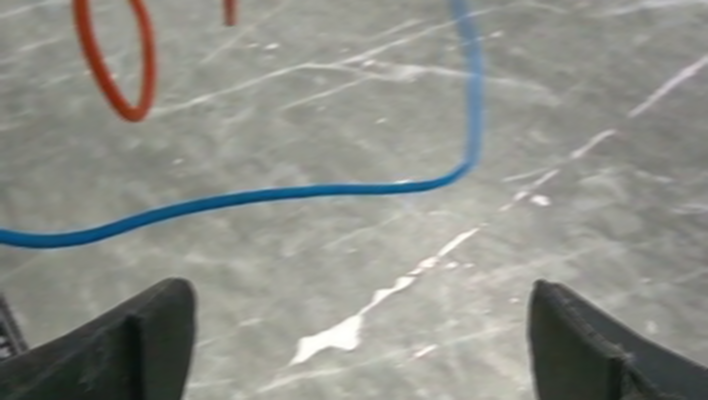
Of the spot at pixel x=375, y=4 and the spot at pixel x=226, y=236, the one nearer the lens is the spot at pixel x=226, y=236.
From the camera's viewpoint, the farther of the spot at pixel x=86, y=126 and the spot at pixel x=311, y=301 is the spot at pixel x=86, y=126.
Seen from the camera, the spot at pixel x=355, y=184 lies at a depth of 40 cm.
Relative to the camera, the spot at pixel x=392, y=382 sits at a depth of 34 cm.
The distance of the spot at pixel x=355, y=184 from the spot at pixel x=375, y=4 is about 15 cm.
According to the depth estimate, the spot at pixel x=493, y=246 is 37 cm from the camera.
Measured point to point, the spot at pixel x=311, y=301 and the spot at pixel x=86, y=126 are 20 cm apart.
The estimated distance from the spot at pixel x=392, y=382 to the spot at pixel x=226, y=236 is 12 cm.
